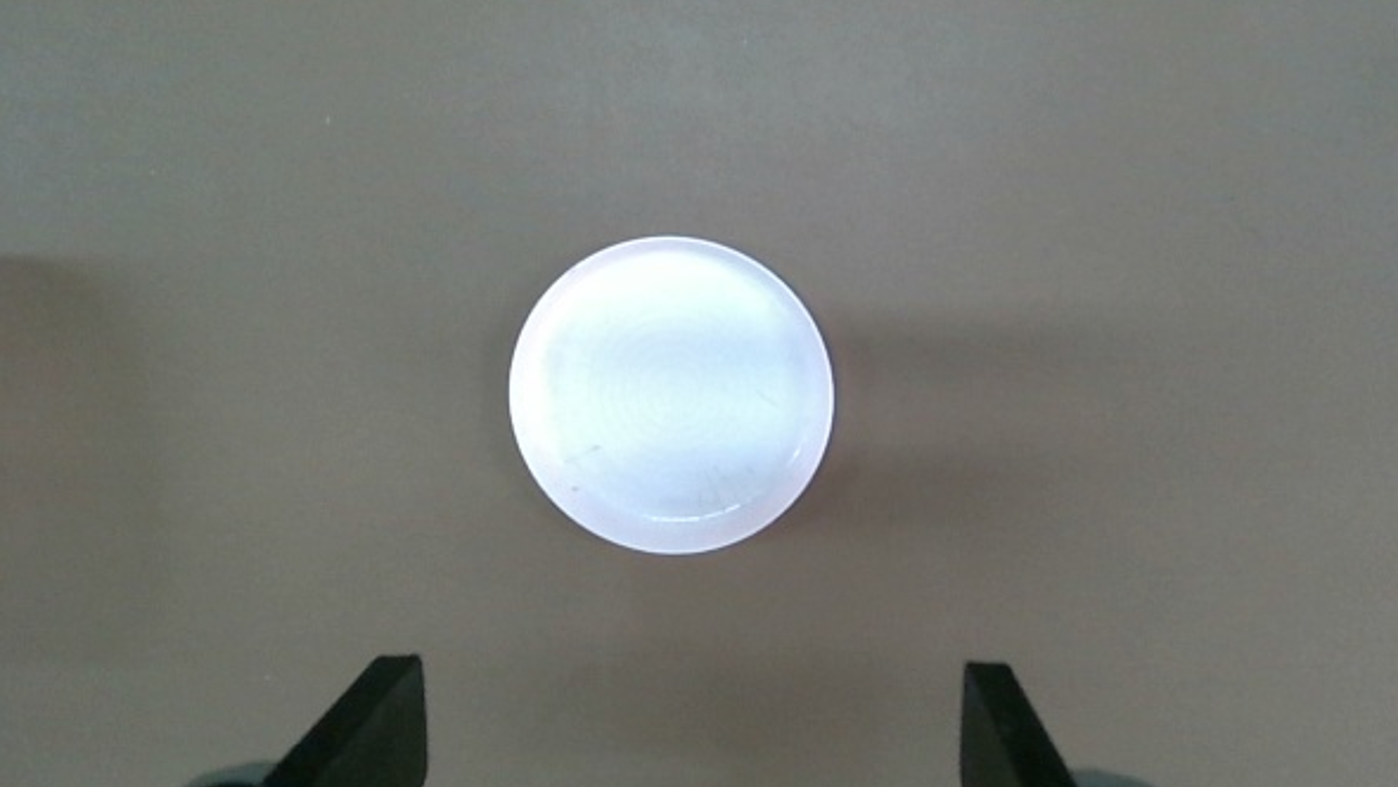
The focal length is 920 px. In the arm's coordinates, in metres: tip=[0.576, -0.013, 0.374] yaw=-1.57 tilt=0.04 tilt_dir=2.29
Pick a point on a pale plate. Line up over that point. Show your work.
Pale plate: at (674, 392)
Going straight down, the gripper lands at: (755, 362)
Gap right in the image ≈ -0.048 m
Gap up in the image ≈ -0.018 m
Image right, in the arm's axes = (cos(yaw), sin(yaw)) = (cos(-1.57), sin(-1.57)) = (0.001, -1.000)
Image up, in the arm's axes = (-sin(yaw), cos(yaw)) = (1.000, 0.001)
Move = gap right × image right + gap up × image up = -0.048 × (0.001, -1.000) + (-0.018) × (1.000, 0.001) = (-0.018, 0.048) m
New position = tip + move = (0.576, -0.013) + (-0.018, 0.048) = (0.558, 0.035) m
Distance to move = √((-0.018)² + 0.048²) = 0.051 m
Lined up to begin with (within 0.02 m)? 0.051 ≥ 0.02, so no
